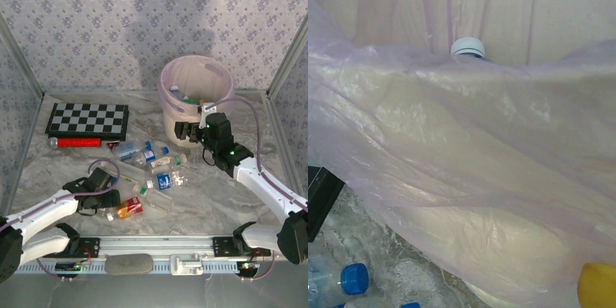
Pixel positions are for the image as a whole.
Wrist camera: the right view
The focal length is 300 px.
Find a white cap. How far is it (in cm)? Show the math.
Position in the image: (467, 47)
Endpoints: (452, 44), (484, 49)
Apparent size = √((484 - 452)² + (49 - 44)²) = 32 px
Real size ≈ 2.9 cm
Depth = focal length × real size / apparent size = 300 × 2.9 / 32 = 27.2 cm
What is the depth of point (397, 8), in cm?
23.0
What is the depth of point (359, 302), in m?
0.290
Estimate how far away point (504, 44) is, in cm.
29.5
